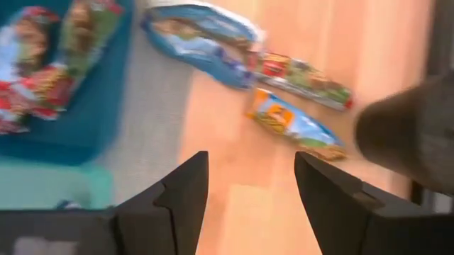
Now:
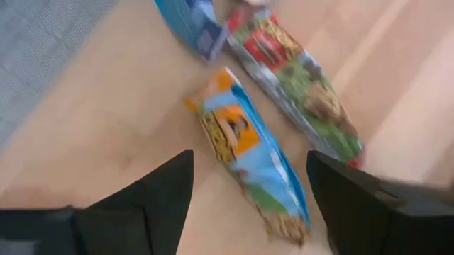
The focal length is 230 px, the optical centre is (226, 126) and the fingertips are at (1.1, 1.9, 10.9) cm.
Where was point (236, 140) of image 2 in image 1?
[283, 119]
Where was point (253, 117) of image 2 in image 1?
[285, 105]
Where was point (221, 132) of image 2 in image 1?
[273, 119]
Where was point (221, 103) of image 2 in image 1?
[267, 106]
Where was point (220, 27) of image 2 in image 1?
[249, 71]
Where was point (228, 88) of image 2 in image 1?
[267, 97]
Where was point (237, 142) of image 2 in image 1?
[284, 120]
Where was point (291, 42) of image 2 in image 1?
[283, 57]
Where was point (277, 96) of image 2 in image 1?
[290, 88]
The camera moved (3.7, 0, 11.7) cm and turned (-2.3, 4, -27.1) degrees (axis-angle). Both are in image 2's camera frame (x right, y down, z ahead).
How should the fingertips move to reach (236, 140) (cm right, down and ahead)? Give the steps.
Match in image 1: (283, 119)
Lens distortion: small
Without the rotation = (283, 119) rotated by (2.3, -4, 27.1) degrees = (266, 133)
Shift in x = 266 - 236 = 30 px
Pixels from centre = 266 - 226 = 40 px
Depth = (focal length * move right - pixels from centre * move ahead) / shift = (230 * 3.7 - 40 * 11.7) / 30 = (851 - 468) / 30 = 383 / 30 = 12.8 cm
Right of the camera = (x - centre x) * depth / focal length = (236 - 226) * 12.8 / 230 = 0.6 cm
Down from the camera = (y - centre y) * depth / focal length = (140 - 126) * 12.8 / 230 = 0.8 cm
From the fingertips = (right, down, depth) - fingertips = (0.6, 0.8, 12.8) - (1.1, 1.9, 10.9) = (-0.5, -1.1, 1.9) cm
Between the fingers? no
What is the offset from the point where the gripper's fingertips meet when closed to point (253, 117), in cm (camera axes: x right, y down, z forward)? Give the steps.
Match in image 1: (285, 105)
Lens distortion: small
Without the rotation = (285, 105) rotated by (2.3, -4, 27.1) degrees = (274, 122)
Shift in x = 274 - 253 = 21 px
Pixels from centre = 274 - 226 = 48 px
Depth = (focal length * move right - pixels from centre * move ahead) / shift = (230 * 3.7 - 48 * 11.7) / 21 = (851 - 561.6) / 21 = 289.4 / 21 = 13.8 cm
Right of the camera = (x - centre x) * depth / focal length = (253 - 226) * 13.8 / 230 = 1.6 cm
Down from the camera = (y - centre y) * depth / focal length = (117 - 126) * 13.8 / 230 = -0.5 cm
From the fingertips = (right, down, depth) - fingertips = (1.6, -0.5, 13.8) - (1.1, 1.9, 10.9) = (0.5, -2.4, 2.9) cm
Between the fingers? no
